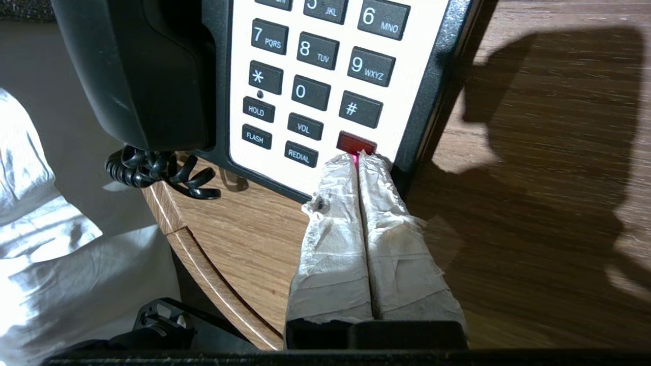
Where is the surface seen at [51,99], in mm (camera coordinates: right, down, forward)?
(-362, -112, 428)

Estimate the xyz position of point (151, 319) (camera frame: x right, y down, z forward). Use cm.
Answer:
(-27.7, 21.4, 51.6)

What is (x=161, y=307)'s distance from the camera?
0.538 meters

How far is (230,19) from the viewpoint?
0.392ft

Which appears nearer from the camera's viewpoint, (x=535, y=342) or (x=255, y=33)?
(x=255, y=33)

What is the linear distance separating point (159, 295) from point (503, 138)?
0.703m

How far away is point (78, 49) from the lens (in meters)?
0.120

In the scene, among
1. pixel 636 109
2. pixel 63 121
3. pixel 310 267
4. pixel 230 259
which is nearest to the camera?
pixel 310 267

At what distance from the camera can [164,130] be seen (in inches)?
5.36

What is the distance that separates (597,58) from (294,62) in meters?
0.105

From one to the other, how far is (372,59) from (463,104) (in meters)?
0.051

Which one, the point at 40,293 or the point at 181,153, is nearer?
the point at 181,153

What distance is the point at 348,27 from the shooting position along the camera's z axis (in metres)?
0.104

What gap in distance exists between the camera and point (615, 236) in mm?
129

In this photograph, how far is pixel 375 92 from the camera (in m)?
0.110

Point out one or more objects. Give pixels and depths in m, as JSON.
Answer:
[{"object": "keys", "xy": [311, 93], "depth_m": 0.119}, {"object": "white faceplate", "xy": [406, 102], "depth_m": 0.107}, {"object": "red key", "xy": [355, 142], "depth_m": 0.121}]

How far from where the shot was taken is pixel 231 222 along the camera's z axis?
20.6 centimetres

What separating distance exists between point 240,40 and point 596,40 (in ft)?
0.410
